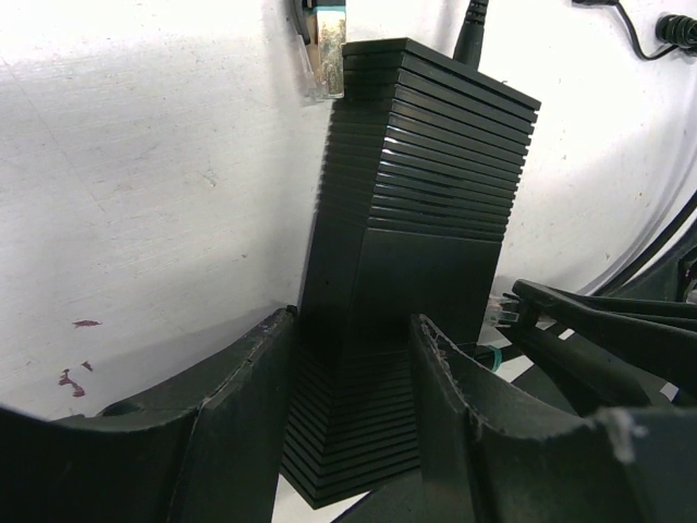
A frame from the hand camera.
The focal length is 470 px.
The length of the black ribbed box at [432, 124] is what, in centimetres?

14.0 centimetres

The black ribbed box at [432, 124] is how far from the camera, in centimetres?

13.7 centimetres

